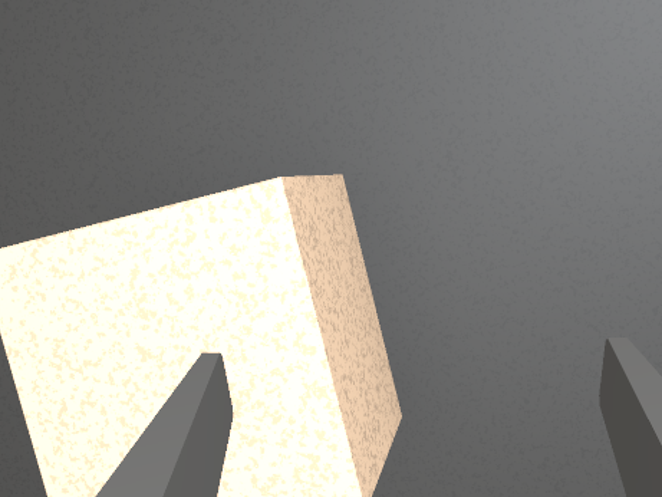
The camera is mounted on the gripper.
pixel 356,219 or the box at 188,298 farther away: pixel 356,219
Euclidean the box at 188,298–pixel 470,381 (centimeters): 14.0
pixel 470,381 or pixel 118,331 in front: pixel 118,331
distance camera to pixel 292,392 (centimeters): 24.5
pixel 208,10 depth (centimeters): 34.0
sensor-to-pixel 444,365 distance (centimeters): 33.4
